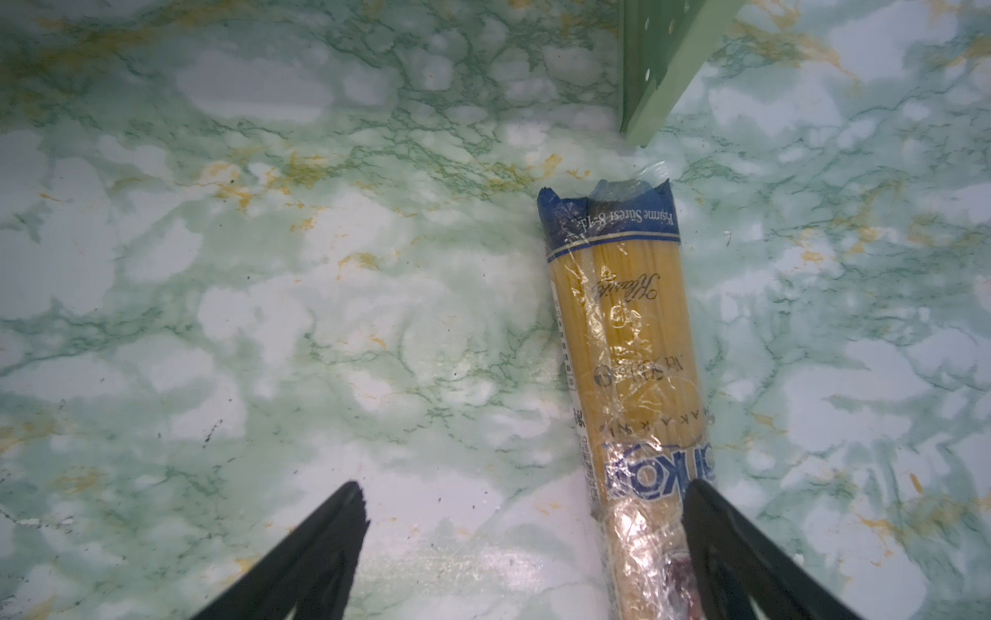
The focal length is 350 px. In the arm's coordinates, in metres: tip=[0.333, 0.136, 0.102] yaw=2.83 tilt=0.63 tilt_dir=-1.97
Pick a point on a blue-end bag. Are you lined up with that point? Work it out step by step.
Blue-end bag: at (627, 344)
Spot straight below the gripper: (506, 430)
Error right in the image ≈ 0.054 m
Error up in the image ≈ 0.042 m
Image right, in the arm's axes = (cos(yaw), sin(yaw)) = (cos(2.83), sin(2.83)) = (-0.952, 0.307)
Image up, in the arm's axes = (-sin(yaw), cos(yaw)) = (-0.307, -0.952)
Move = error right * image right + error up * image up = 0.054 * (-0.952, 0.307) + 0.042 * (-0.307, -0.952) = (-0.064, -0.023) m
Goal = tip + move = (0.333, 0.136) + (-0.064, -0.023) = (0.269, 0.113) m
Distance to move = sqrt((-0.064)^2 + (-0.023)^2) = 0.068 m
Lined up (within 0.02 m)? 0.068 >= 0.02, so no
